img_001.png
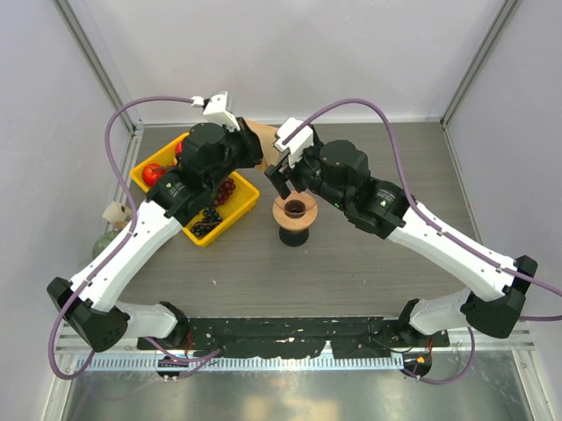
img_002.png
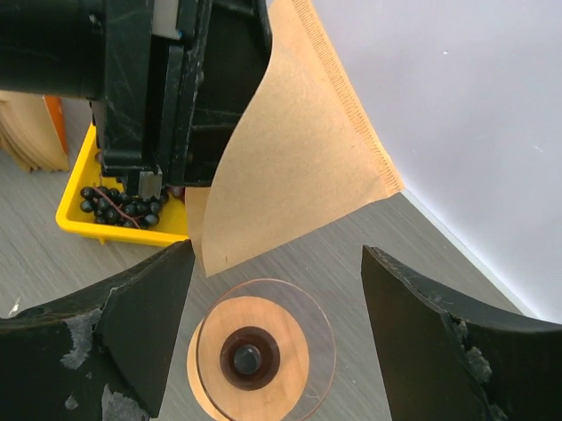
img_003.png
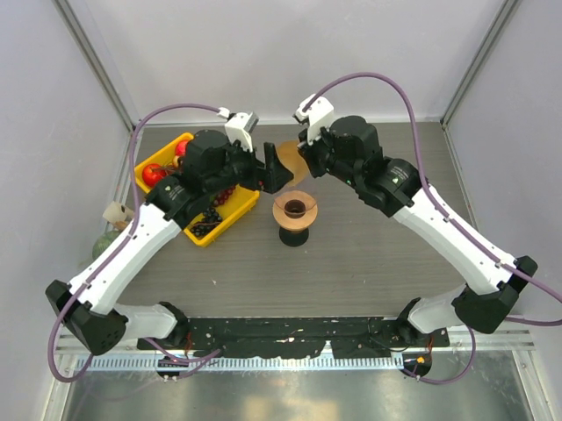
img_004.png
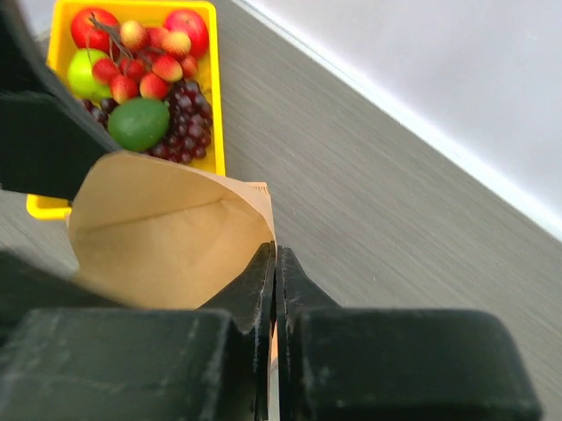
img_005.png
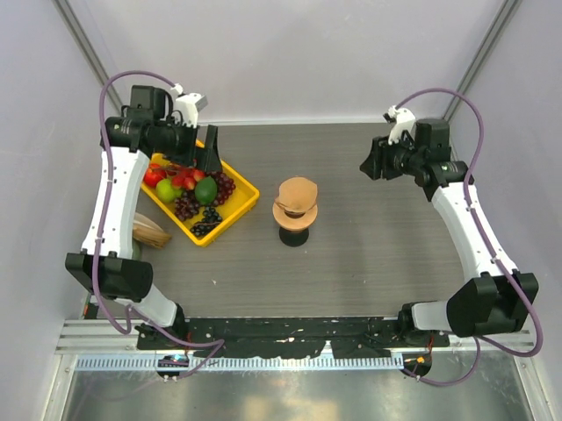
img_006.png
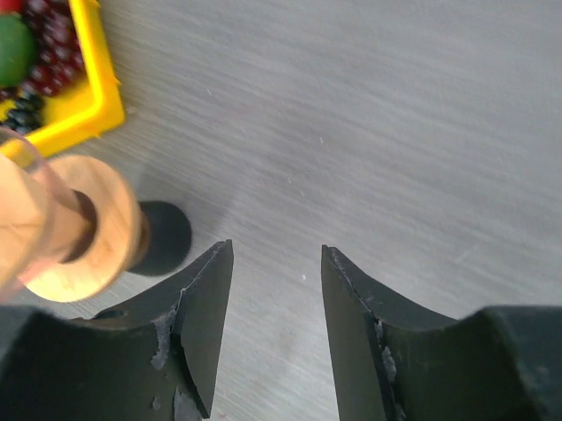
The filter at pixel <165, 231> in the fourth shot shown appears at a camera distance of 16.9 cm.
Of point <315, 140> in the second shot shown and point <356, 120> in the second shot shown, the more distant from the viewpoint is point <356, 120> in the second shot shown.
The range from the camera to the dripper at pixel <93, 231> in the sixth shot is 27.4 cm.
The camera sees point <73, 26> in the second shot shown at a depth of 8.5 cm.
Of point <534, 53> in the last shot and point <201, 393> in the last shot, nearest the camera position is point <201, 393> in the last shot.
